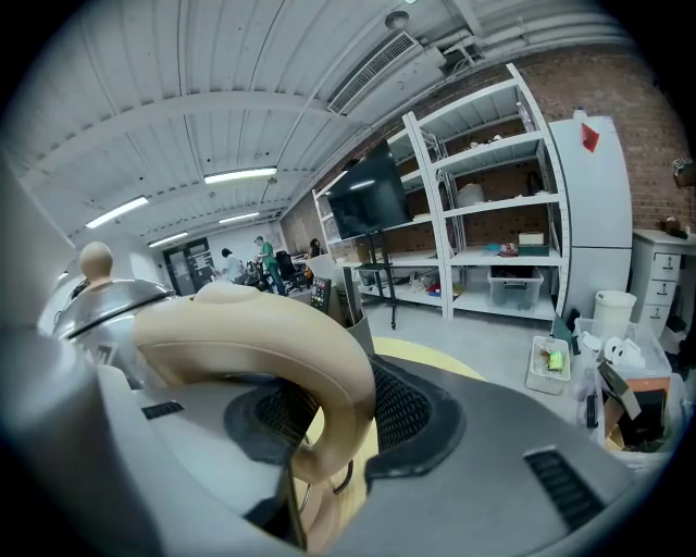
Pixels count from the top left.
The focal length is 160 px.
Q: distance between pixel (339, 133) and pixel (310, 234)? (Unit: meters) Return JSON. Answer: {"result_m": 2.80}
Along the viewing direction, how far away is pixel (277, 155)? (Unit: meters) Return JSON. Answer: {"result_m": 2.54}
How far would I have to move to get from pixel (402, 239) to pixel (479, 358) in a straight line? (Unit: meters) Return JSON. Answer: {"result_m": 1.82}
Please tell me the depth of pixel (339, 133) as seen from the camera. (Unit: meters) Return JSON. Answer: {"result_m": 2.39}
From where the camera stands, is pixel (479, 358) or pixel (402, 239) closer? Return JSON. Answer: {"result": "pixel (479, 358)"}
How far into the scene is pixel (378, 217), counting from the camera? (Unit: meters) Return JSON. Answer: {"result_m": 1.52}
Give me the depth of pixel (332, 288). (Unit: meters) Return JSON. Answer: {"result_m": 0.35}
